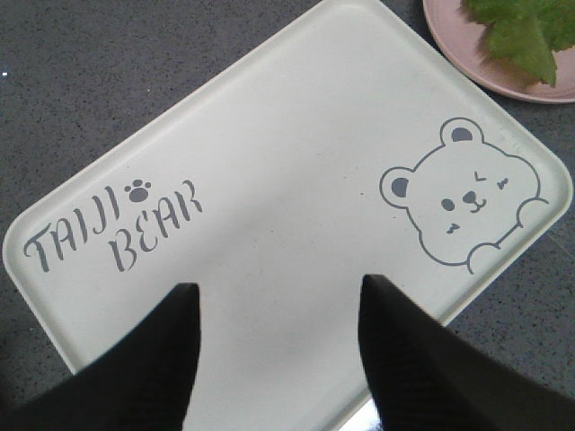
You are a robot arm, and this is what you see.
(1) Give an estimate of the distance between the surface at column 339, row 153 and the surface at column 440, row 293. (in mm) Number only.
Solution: 132
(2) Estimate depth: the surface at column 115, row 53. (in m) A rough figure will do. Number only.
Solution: 0.41
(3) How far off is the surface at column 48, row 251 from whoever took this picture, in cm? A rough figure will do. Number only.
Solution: 34
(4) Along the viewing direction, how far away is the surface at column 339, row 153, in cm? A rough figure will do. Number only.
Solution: 36
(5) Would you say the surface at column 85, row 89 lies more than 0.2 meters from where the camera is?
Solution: Yes
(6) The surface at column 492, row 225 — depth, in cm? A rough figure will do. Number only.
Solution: 34
